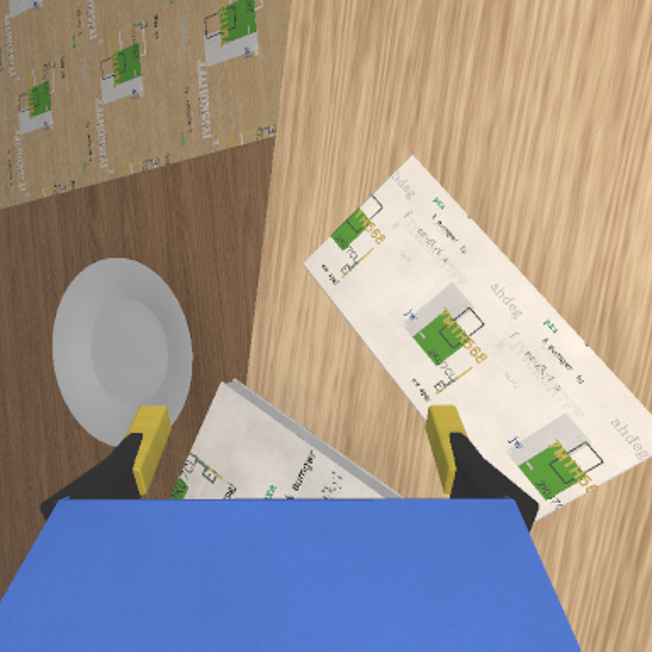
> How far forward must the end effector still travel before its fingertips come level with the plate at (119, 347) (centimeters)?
22.7cm
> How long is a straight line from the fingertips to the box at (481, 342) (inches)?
3.7in
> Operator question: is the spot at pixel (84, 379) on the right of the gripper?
no
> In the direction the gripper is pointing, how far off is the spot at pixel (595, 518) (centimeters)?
4.9cm
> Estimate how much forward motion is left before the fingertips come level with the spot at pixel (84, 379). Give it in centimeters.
22.3cm
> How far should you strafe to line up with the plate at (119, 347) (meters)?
0.175m left
